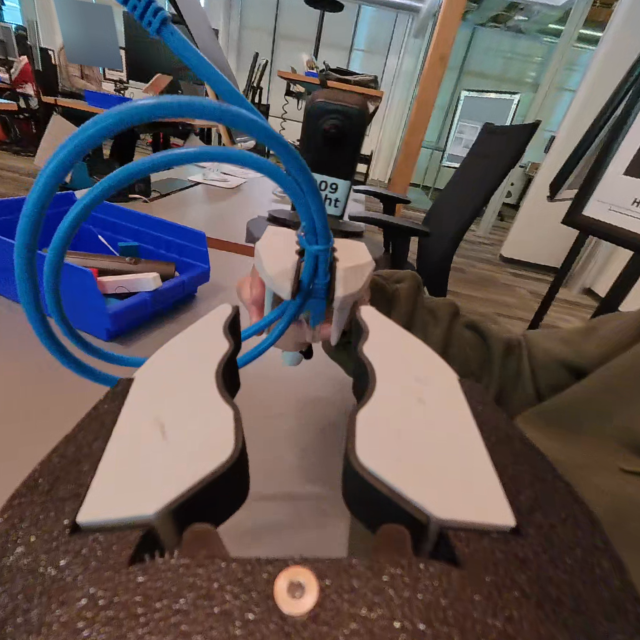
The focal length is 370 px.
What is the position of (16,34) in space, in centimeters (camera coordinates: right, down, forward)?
(-312.0, -289.8, 372.9)

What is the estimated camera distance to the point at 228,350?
9.9 centimetres

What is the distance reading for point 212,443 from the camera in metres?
0.072

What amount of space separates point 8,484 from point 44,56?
397.8 centimetres

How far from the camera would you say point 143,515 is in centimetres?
5.8

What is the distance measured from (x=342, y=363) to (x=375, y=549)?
1.064ft

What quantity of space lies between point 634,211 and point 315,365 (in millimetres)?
524

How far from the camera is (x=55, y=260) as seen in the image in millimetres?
131

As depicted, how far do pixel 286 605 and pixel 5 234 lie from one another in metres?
0.706

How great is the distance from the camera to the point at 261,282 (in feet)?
0.888

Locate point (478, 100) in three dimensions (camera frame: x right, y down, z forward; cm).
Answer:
(69.7, -97.2, 174.1)

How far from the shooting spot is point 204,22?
125.2 cm

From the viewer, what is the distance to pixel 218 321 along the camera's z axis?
112 millimetres

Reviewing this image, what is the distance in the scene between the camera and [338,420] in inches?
16.09

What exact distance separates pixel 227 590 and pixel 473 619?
3.2cm

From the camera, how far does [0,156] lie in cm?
395.2

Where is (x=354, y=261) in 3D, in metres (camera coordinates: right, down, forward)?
(0.018, -0.032, 0.207)

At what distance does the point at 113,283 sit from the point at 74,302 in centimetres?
6.3
